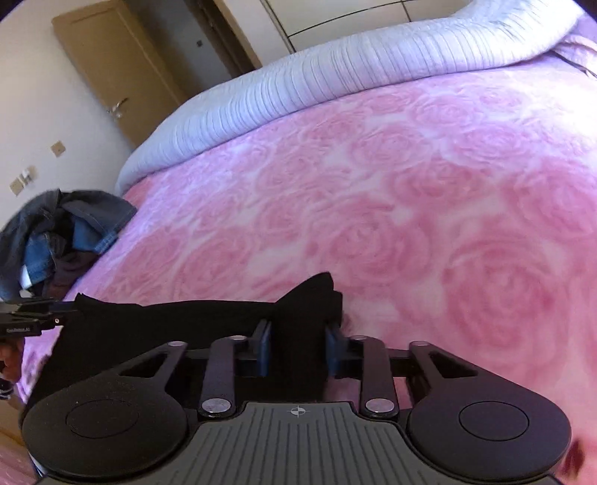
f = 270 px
**Question:** distance from camera to the spot at pixel (224, 246)? Report lengths in cm. Answer in JSON.
**Answer:** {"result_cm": 32.3}

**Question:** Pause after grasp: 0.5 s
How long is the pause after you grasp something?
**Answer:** The pause after grasping is 0.5 s.

**Question:** What's the distance from my viewpoint to the spot at pixel (350, 350)? Report lengths in cm. Answer in JSON.
**Answer:** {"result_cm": 9.7}

**Question:** So how far away from us is the brown door near (123, 63) in this picture? Report lengths in cm. Answer in JSON.
**Answer:** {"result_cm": 145.6}

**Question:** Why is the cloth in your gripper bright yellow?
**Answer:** It's not yellow, it's black.

**Question:** Out of the spot at pixel (402, 51) and the spot at pixel (445, 424), which one is the farther away? Answer in JSON.
**Answer:** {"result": "spot at pixel (402, 51)"}

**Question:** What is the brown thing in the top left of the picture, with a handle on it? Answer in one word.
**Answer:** Door

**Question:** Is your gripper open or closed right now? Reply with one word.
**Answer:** Closed

